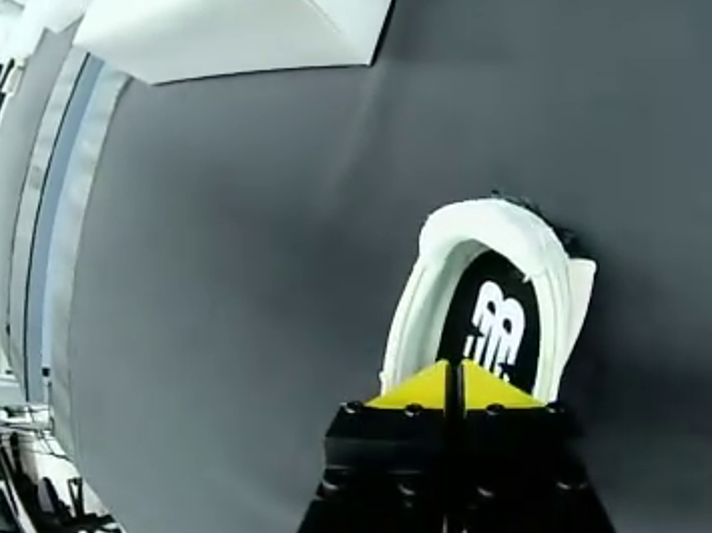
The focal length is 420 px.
- Work out how far the surface at column 123, row 149 is from the camera's viewpoint. Measure in inches. No need to be exact. Just the number.
= 21
- Find the real distance, not the image one, between the insole @ column 486, row 319 and the surface at column 255, row 373. Measure in inches. No need to be exact. Just the number.
= 9
- Please give distance of the surface at column 279, row 365 from the surface at column 325, row 379. Measure in inches. No need to be exact. Just the number.
= 2
- How far is the insole @ column 486, row 319 from me, looking through this camera? Measure in inches. No need to be exact. Just the number.
= 8
- Of the two, the surface at column 255, row 373 and the surface at column 426, row 39, which is closest to the camera?
= surface at column 426, row 39
